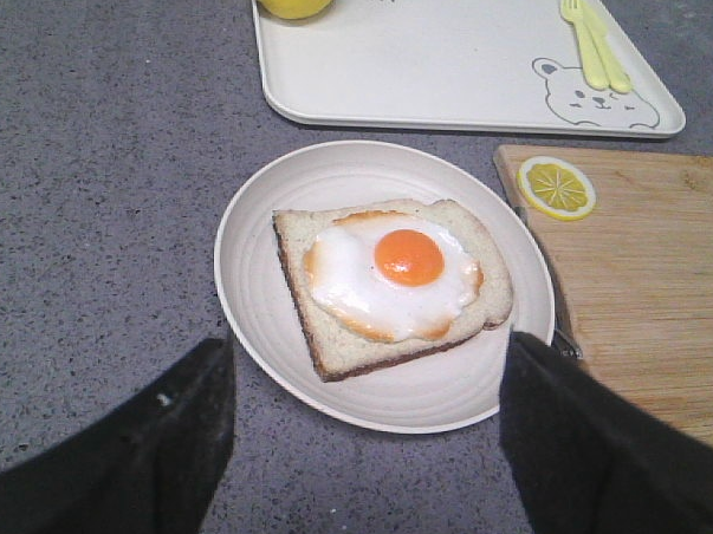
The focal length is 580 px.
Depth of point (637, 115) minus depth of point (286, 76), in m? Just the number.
0.072
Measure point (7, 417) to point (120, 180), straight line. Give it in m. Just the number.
0.151
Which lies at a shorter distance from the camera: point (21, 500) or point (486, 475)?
point (21, 500)
